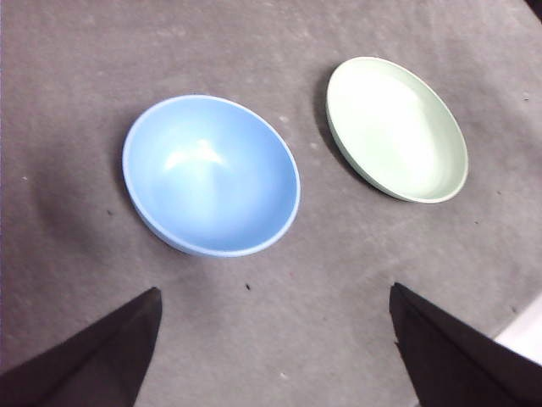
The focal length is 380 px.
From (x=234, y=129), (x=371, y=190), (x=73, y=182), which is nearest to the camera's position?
(x=73, y=182)

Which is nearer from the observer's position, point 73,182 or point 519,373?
point 519,373

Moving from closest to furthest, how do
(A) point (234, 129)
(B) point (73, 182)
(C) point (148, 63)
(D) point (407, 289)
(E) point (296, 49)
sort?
(D) point (407, 289), (B) point (73, 182), (A) point (234, 129), (C) point (148, 63), (E) point (296, 49)

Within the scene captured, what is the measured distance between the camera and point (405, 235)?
42.2cm

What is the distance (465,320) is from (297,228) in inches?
8.13

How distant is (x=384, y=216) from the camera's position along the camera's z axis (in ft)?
1.379

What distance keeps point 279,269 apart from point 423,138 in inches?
10.97

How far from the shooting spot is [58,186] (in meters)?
0.293

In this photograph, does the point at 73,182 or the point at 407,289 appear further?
the point at 73,182

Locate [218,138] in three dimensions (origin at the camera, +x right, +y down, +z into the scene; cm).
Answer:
(-5.2, -5.8, 34.2)

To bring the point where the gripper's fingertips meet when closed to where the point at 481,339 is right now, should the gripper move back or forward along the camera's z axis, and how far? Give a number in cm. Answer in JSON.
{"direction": "back", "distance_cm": 3.7}

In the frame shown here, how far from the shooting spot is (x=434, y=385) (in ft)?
0.308

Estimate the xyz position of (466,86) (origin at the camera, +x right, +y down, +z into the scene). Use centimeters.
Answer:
(29.6, -18.4, 60.6)

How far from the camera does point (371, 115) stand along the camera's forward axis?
0.477 meters

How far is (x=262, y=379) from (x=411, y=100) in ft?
1.287

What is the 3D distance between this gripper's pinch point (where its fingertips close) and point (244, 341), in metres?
0.198

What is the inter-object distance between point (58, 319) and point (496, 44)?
0.809 meters

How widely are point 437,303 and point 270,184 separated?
21.9cm

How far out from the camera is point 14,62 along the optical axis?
0.318m

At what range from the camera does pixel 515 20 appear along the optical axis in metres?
0.806

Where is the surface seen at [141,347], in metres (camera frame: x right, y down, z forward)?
(-0.037, 0.040, 0.107)

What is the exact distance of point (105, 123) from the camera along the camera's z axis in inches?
13.01

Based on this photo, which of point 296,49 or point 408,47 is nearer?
point 296,49

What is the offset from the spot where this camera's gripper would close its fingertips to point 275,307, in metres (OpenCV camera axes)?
(-0.002, 0.058, 0.202)

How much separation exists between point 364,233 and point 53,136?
0.295 meters

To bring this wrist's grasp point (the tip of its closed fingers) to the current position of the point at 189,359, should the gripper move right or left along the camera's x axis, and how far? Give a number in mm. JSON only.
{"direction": "left", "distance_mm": 65}

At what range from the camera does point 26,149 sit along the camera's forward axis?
294mm
